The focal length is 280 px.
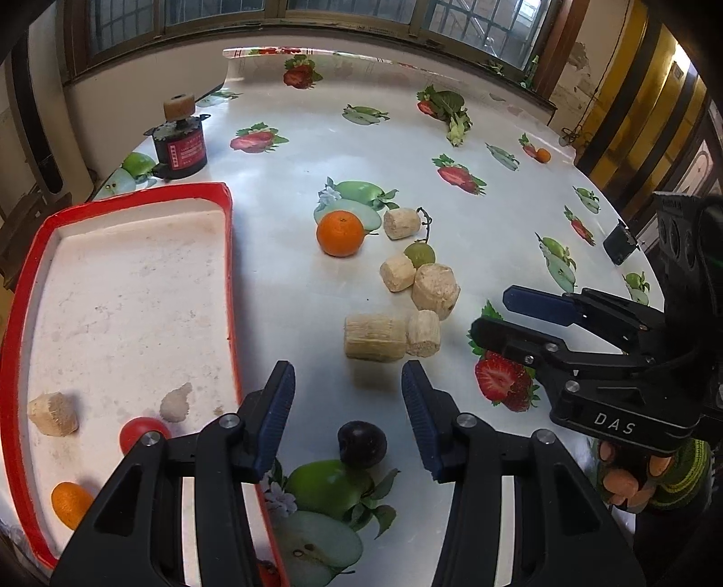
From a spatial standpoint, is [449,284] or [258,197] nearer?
[449,284]

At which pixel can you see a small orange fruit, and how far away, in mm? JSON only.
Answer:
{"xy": [542, 154], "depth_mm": 461}

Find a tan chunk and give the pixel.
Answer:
[53, 413]

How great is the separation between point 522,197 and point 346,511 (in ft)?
1.44

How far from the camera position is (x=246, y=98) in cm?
37.6

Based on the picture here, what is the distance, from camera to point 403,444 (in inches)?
5.97

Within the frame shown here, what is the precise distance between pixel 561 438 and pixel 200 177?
1.423ft

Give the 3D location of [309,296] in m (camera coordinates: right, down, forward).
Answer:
(-0.027, 0.000, 0.196)

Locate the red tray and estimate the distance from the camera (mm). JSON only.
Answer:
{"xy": [181, 190], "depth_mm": 192}

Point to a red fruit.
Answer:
(138, 431)

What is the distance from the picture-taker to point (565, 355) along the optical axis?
9.6 centimetres

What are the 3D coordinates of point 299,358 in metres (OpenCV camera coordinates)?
(-0.031, 0.039, 0.172)

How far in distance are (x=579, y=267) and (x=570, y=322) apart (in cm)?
23.7

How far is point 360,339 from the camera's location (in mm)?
160

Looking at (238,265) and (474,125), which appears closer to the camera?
(238,265)

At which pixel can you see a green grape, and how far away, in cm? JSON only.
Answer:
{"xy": [420, 253], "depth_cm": 20.6}

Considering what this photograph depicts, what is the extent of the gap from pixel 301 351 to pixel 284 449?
0.207 ft

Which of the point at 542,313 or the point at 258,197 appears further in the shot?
the point at 258,197

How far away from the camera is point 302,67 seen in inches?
15.64

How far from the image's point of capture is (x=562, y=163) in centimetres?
50.3

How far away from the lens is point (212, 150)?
0.28 metres

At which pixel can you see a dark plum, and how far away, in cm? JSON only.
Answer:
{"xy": [362, 445], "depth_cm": 13.0}

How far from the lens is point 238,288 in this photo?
0.19 meters
